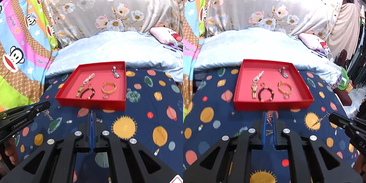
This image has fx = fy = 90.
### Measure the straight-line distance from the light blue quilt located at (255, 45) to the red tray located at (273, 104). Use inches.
19 inches

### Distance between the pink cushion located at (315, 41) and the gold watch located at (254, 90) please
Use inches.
39 inches

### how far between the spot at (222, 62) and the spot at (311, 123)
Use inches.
17 inches

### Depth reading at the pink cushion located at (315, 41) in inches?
33 inches

